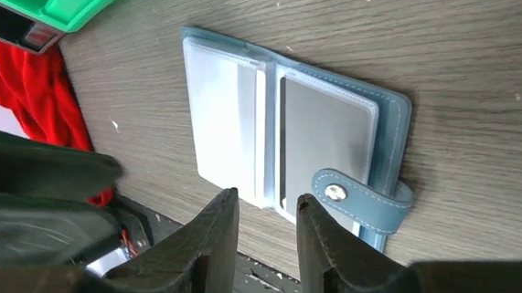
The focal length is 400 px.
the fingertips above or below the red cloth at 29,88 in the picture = below
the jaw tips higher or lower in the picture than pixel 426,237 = higher
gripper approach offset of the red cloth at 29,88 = 267 mm
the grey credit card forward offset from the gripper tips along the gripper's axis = 47 mm
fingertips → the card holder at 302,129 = 61 mm
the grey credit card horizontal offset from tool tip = 28 mm right
